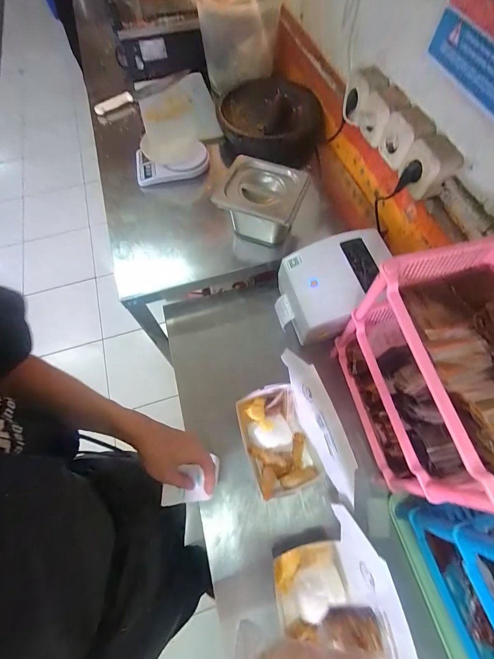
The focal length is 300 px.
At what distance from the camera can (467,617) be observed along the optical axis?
498 mm

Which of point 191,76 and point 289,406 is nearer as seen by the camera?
point 289,406

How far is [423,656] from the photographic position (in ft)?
1.918

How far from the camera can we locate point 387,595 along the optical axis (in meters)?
0.421

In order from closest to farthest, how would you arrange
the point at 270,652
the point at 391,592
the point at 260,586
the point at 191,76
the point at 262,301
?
the point at 270,652 < the point at 391,592 < the point at 260,586 < the point at 262,301 < the point at 191,76

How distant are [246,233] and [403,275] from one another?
1.323 feet

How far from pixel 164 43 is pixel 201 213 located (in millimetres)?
696

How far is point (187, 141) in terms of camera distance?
85.0cm

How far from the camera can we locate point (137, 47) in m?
1.040

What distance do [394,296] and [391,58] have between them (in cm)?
51.8

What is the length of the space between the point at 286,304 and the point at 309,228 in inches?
13.67

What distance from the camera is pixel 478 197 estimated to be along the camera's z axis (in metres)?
0.494

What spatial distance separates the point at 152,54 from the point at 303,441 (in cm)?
131.7

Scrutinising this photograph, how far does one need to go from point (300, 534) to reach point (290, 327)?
1.402 ft

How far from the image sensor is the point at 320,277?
637 millimetres

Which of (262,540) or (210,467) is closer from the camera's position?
(210,467)

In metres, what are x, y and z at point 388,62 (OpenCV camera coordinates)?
(0.274, -0.517, 0.575)

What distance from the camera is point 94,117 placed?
1.020 meters

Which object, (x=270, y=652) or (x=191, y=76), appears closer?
(x=270, y=652)

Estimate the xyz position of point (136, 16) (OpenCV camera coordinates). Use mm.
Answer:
(-369, -1044, 990)

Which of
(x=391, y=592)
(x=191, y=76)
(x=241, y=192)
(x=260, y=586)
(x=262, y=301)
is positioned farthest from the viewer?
(x=191, y=76)

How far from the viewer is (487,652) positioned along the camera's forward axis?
1.540 feet

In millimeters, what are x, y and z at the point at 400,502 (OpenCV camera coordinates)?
(299, 337, 578)
